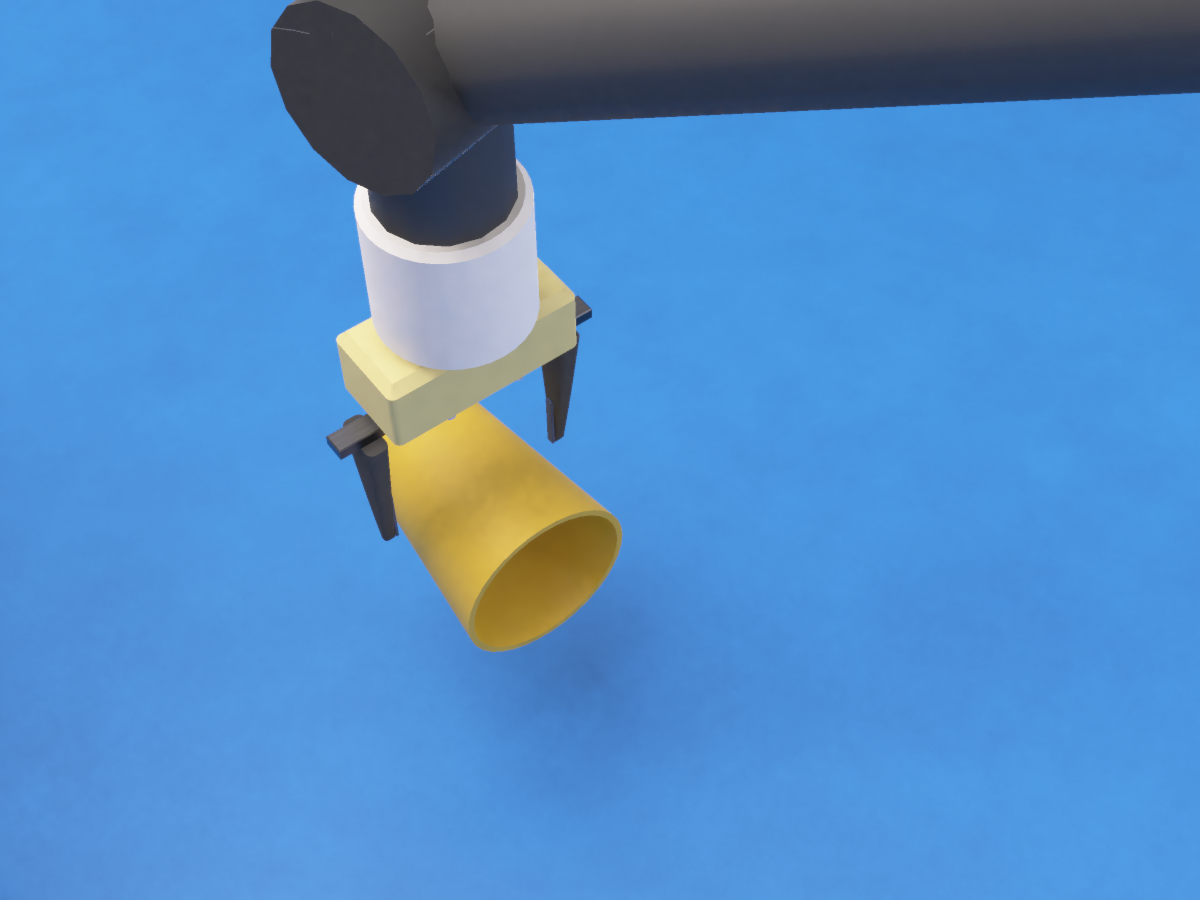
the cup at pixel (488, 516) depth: 0.789 meters
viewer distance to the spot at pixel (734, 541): 0.985 meters
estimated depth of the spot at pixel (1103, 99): 1.254 meters
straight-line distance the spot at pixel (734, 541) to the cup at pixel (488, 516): 0.231 meters
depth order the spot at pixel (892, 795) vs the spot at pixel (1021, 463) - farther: the spot at pixel (1021, 463)
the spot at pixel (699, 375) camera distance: 1.078 meters
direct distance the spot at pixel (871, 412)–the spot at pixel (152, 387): 0.425 meters
